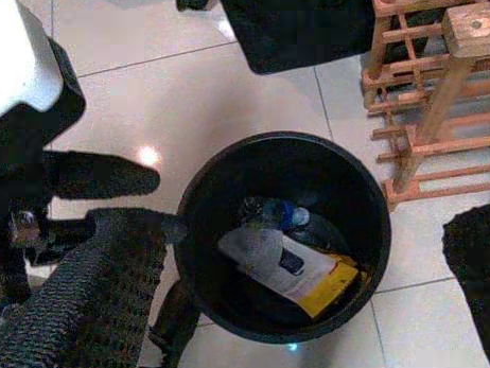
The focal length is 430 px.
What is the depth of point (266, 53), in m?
0.739
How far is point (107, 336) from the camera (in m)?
0.069
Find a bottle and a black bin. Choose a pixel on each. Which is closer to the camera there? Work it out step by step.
Bottle: pixel (264, 212), depth ≈ 64.3 cm
Black bin: pixel (208, 210), depth ≈ 56.0 cm
Comparison: 56.0 < 64.3
Answer: black bin
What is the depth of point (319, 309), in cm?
57.1
